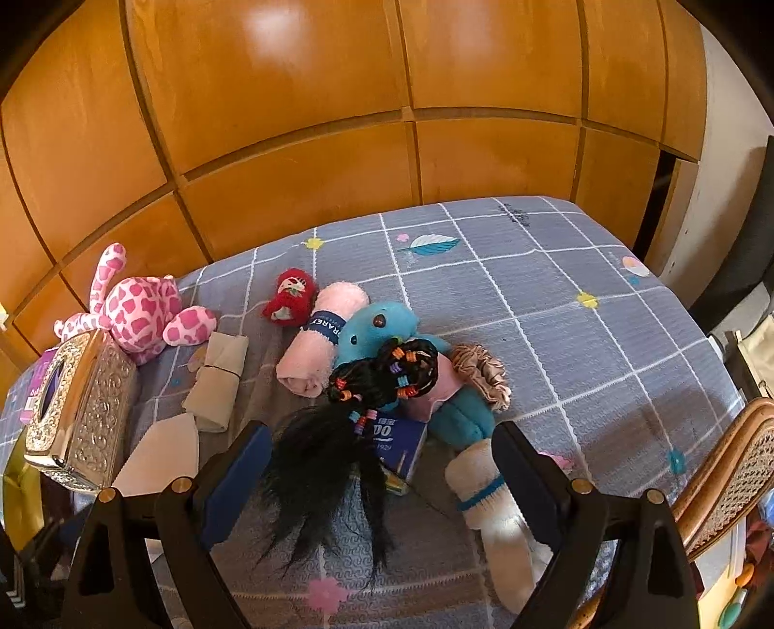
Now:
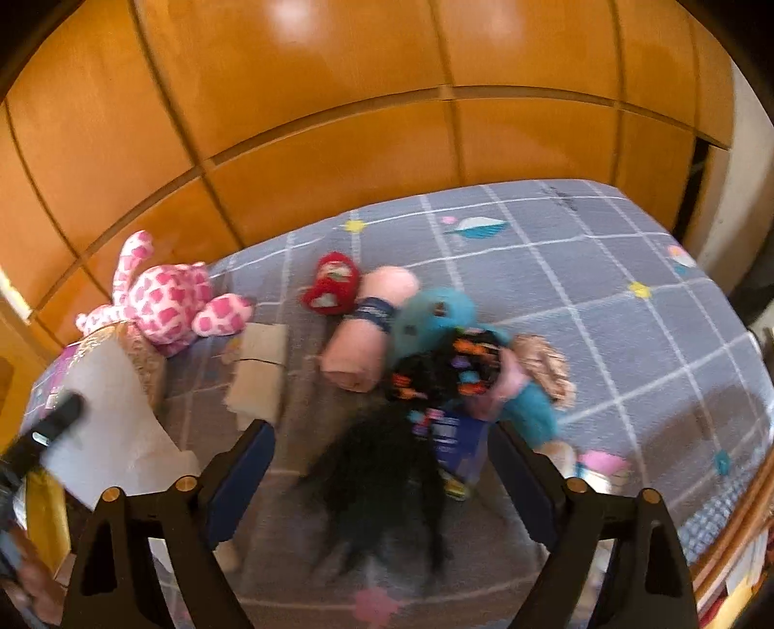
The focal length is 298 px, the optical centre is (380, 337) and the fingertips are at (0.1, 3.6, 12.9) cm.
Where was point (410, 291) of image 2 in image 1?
[360, 304]
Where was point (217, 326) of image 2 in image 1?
[184, 336]
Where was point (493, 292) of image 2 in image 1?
[440, 305]
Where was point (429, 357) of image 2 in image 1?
[367, 364]
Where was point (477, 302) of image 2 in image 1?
[423, 315]
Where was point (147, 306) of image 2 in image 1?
[120, 315]
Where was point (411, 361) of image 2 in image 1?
[350, 367]
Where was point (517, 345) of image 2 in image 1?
[457, 353]
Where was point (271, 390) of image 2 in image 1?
[228, 397]
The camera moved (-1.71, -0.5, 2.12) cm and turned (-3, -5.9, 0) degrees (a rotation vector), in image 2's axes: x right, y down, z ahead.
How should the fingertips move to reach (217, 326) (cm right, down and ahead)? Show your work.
In image 1: (184, 336)
Lens distortion: too large to triangulate
Depth by eye ≈ 28.8 cm
Right of the camera ≈ -17.6 cm
Down from the camera ≈ -1.2 cm
Offset = (right, down, depth) − fingertips = (-17.6, -1.2, 28.8) − (0.1, 3.6, 12.9) = (-17.7, -4.8, 15.9) cm
Between the fingers? no
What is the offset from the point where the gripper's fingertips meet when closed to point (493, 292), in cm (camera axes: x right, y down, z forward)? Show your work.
In image 1: (440, 305)
Lens distortion: too large to triangulate
Depth by eye ≈ 26.9 cm
Right of the camera ≈ 10.9 cm
Down from the camera ≈ -4.3 cm
Offset = (right, down, depth) − fingertips = (10.9, -4.3, 26.9) − (0.1, 3.6, 12.9) = (10.8, -7.9, 14.0) cm
Between the fingers? no
